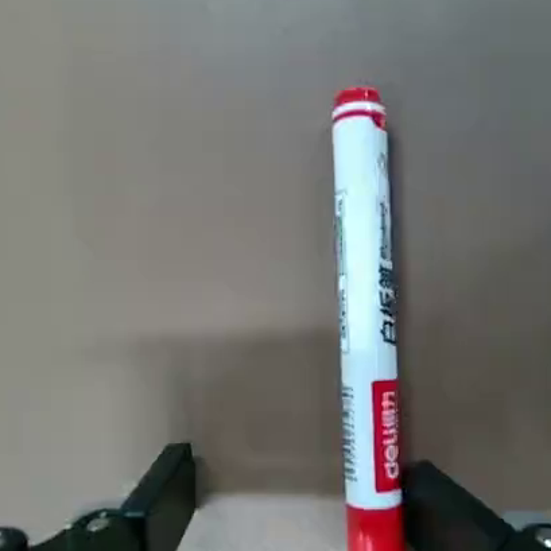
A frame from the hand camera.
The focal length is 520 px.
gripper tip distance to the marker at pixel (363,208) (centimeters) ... 8
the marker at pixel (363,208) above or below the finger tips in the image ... above
